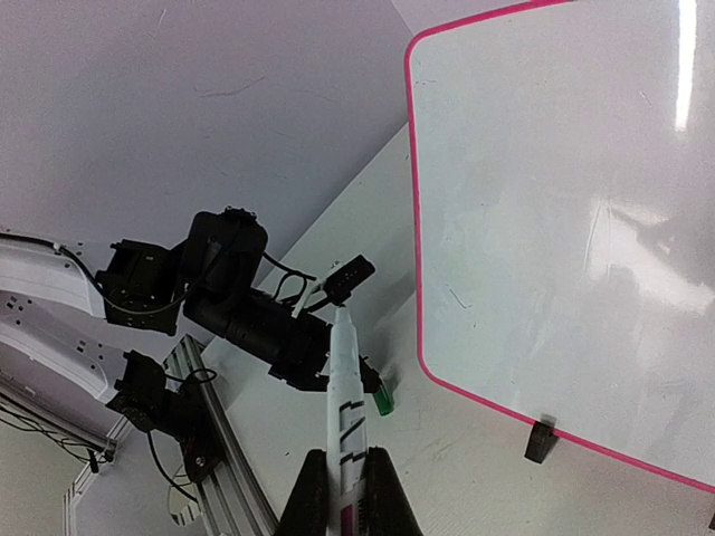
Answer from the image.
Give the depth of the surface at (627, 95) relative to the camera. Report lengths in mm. 160 millimeters
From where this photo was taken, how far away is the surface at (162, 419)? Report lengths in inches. 18.1 inches
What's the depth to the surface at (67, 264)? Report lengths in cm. 30.6 centimeters
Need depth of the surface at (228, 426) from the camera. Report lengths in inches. 19.4 inches
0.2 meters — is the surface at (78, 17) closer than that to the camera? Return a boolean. false
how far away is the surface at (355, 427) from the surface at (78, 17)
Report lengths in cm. 67.5 centimeters
